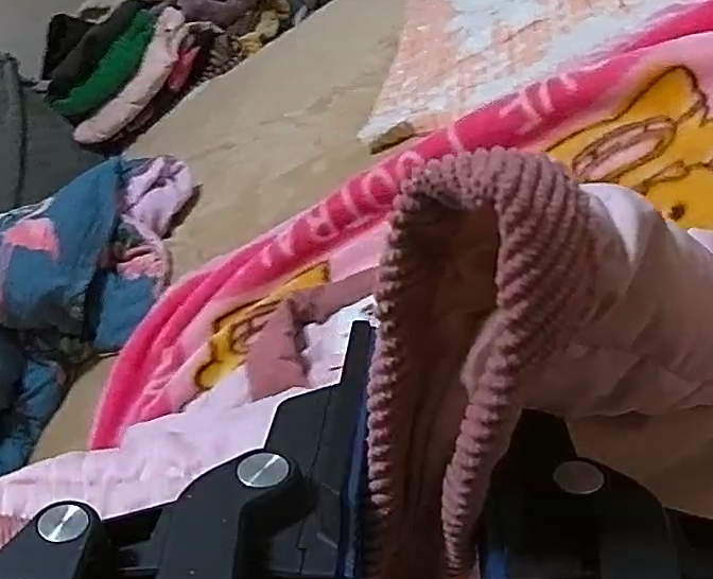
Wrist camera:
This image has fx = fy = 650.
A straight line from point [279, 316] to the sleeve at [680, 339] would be 50.9 cm long.
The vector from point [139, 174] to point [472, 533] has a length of 117.5 cm.
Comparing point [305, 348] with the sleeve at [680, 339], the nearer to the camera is the sleeve at [680, 339].
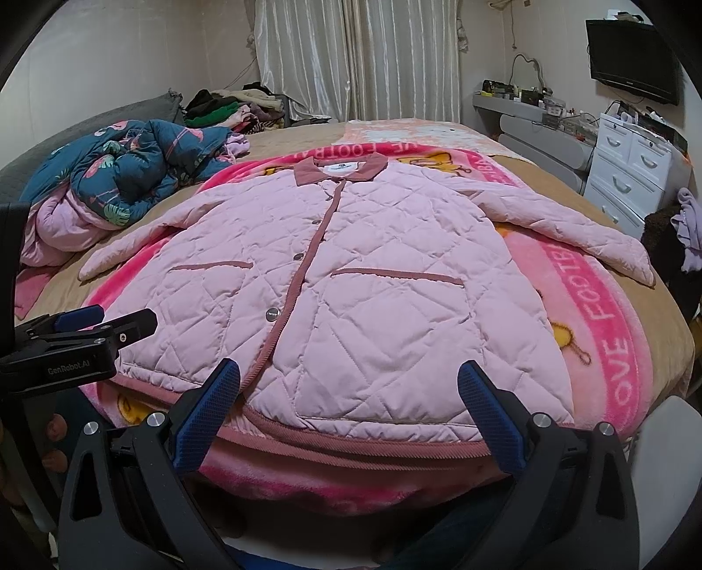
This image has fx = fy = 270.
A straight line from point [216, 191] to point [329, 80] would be 248.9 cm long.
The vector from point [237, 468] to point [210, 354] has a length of 11.7 cm.
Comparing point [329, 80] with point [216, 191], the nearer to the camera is point [216, 191].
